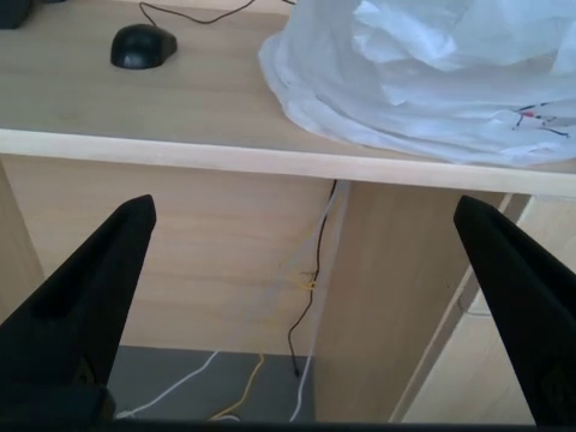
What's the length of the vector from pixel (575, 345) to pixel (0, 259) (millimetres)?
Roughly 981 mm.
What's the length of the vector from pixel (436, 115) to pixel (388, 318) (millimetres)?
Roughly 364 mm.
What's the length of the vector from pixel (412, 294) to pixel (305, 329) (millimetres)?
Roughly 647 mm.
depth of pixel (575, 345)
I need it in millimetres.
About 78 mm.
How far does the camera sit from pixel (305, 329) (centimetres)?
It's roughly 106.7 cm from the lens.
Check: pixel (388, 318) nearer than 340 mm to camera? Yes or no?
no
